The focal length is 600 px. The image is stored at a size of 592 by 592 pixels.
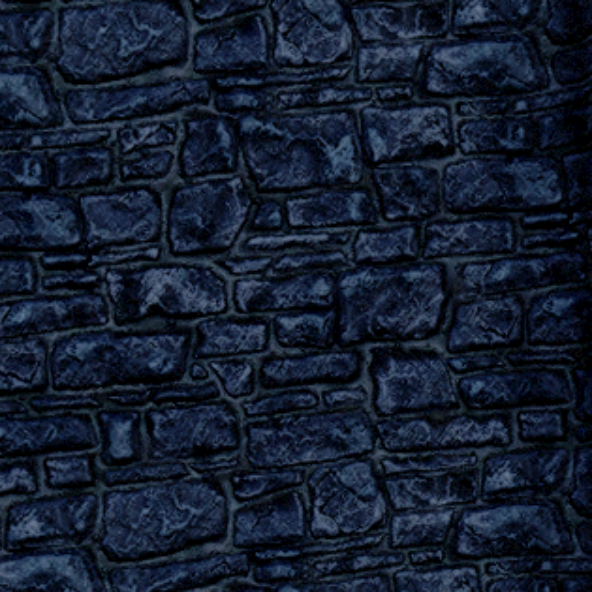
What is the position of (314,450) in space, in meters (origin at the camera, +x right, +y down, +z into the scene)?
(0.16, 1.17, 4.45)

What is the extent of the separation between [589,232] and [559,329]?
0.75 meters

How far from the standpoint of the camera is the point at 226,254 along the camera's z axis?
4.54 meters

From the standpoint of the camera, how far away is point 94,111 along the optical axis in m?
4.63

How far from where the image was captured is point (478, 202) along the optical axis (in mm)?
4458

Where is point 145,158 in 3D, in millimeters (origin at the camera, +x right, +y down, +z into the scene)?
(-1043, -966, 4604)

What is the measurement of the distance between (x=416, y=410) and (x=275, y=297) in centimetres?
135

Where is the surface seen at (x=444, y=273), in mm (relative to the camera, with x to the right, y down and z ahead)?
(1137, -162, 4450)

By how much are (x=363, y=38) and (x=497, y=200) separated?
5.05 ft

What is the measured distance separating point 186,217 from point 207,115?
747 millimetres

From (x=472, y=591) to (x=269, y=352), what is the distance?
2.41 meters

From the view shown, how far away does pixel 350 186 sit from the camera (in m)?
4.51

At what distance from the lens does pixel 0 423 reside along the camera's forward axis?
4.58 m

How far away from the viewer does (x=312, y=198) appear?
14.8 ft

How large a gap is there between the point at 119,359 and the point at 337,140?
2.26 meters

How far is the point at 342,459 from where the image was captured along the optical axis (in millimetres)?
4438

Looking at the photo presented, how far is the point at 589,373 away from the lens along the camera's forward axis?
421 cm

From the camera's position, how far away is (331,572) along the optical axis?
4.41 metres
